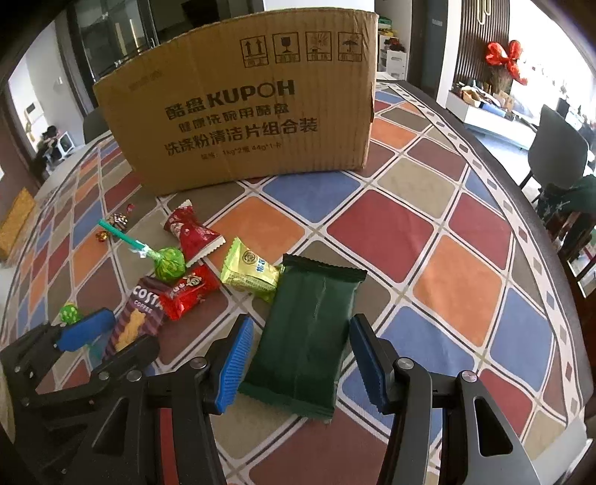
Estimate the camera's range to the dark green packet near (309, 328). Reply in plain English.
Looks like 11.9 centimeters.
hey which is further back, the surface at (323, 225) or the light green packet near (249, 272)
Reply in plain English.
The surface at (323, 225) is deeper.
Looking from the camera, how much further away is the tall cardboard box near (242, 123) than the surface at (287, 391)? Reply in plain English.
Estimated 5.3 centimeters.
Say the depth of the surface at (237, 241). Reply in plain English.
It's 14.1 centimeters away.
